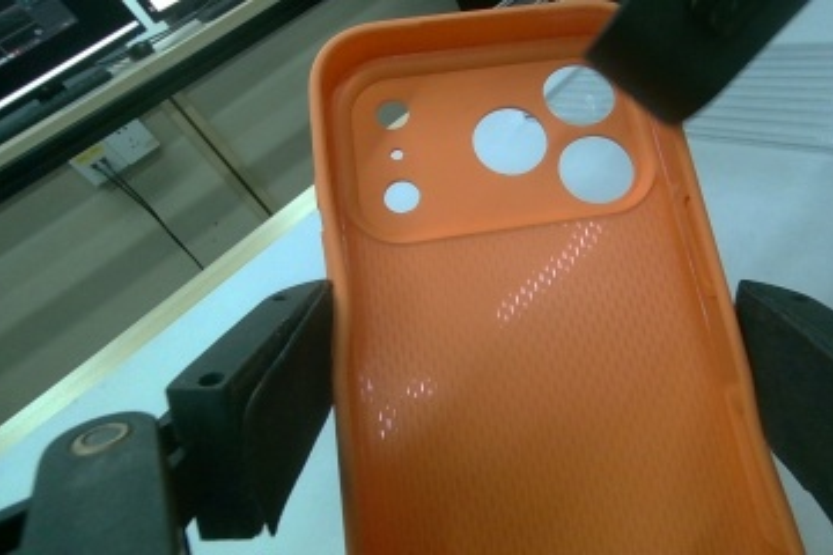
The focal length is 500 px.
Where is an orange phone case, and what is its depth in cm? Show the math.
Position in the image: (537, 348)
Opposite edges: (335, 306), (723, 274)
Size in pixels = √((723 − 335)² + (306 − 274)²) = 389 px
Actual size ≈ 6.8 cm
Depth = focal length × actual size / size in pixels = 500 × 6.8 / 389 = 8.7 cm
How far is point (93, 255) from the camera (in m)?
1.21
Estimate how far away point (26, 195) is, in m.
1.10
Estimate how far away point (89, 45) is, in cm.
137.0
